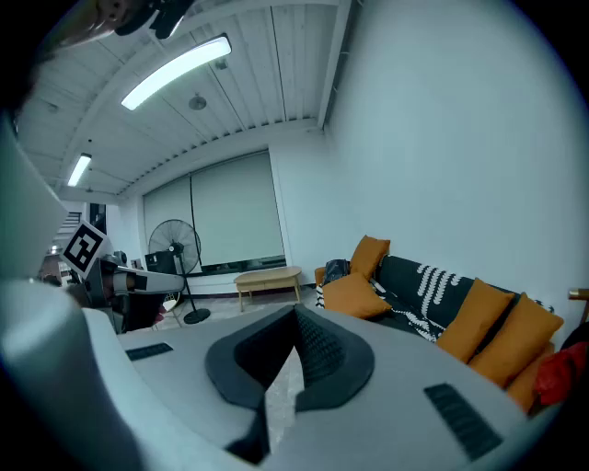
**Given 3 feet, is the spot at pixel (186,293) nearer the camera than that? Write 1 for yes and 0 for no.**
0

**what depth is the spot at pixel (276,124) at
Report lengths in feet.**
6.5 feet

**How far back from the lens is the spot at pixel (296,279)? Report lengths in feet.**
5.8 feet

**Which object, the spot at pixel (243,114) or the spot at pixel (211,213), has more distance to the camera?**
the spot at pixel (211,213)

